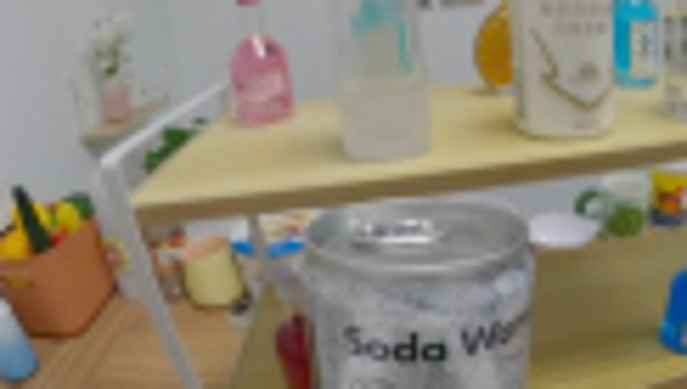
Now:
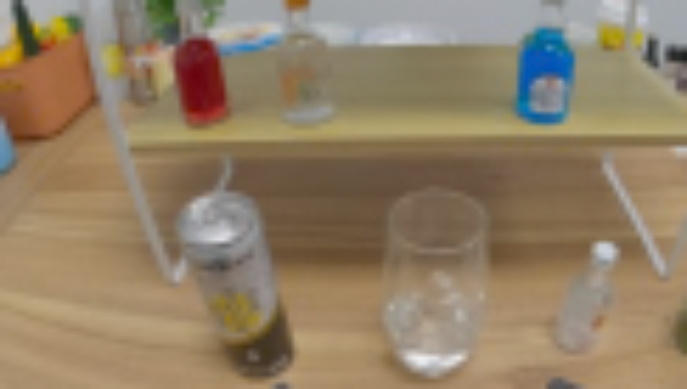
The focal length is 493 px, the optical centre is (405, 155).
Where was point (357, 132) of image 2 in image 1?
out of view
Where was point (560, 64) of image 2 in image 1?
out of view
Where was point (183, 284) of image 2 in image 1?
out of view
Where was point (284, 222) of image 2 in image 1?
out of view
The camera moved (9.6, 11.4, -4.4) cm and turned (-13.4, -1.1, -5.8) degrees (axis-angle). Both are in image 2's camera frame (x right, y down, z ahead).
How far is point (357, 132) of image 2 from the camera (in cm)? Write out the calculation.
In image 1: out of view, so can't triangulate
Depth ≈ 34.9 cm
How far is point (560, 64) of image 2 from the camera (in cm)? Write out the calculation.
In image 1: out of view, so can't triangulate
Depth ≈ 32.9 cm
